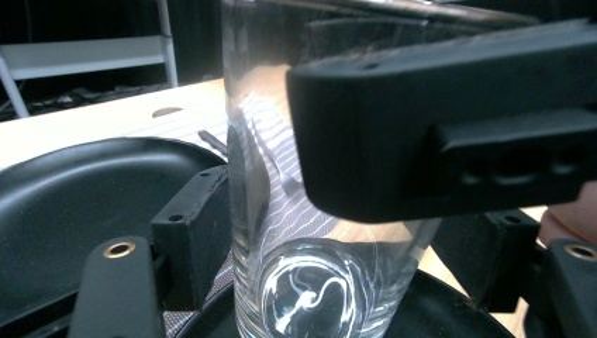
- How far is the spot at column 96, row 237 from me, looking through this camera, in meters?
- Along the camera's viewing axis, the spot at column 96, row 237 is 0.236m out.
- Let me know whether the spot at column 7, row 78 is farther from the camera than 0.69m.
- yes
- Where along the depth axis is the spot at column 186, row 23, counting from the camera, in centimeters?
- From the viewpoint of this photo, the spot at column 186, row 23 is 198.2cm away.
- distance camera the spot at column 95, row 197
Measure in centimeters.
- Along the camera's viewing axis, the spot at column 95, row 197 is 26.9cm out.
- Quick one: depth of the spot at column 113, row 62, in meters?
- In camera coordinates, the spot at column 113, row 62 has a depth of 1.593m.
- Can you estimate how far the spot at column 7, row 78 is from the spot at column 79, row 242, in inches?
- The segment joining the spot at column 79, row 242 and the spot at column 7, row 78 has a length of 62.0in.
